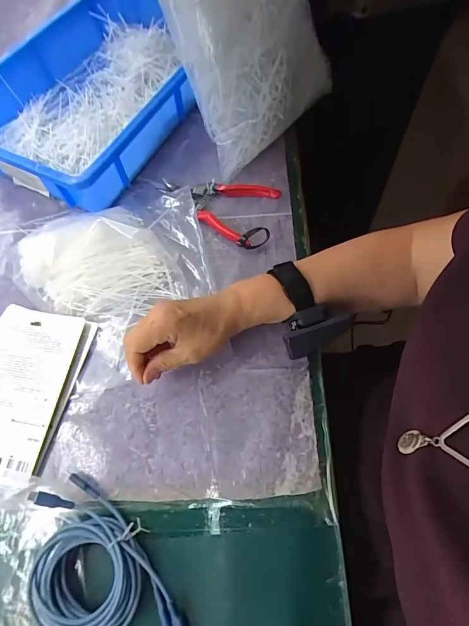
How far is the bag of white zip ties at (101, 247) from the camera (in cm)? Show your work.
Opposite edges: (17, 284), (203, 240)
True size parallel to the image plane ≈ 23.6 cm
Size in the image = sqrt((203 - 17)^2 + (284 - 240)^2) = 191 px
Focal length ≈ 370 px
Depth = focal length * true size / size in the image = 370 * 23.6 / 191 = 45.7 cm
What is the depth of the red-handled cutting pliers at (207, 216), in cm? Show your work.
Opposite edges: (163, 180), (269, 238)
True size parallel to the image plane ≈ 15.7 cm
Size in the image = sqrt((269 - 163)^2 + (238 - 180)^2) = 121 px
Depth = focal length * true size / size in the image = 370 * 15.7 / 121 = 48.0 cm
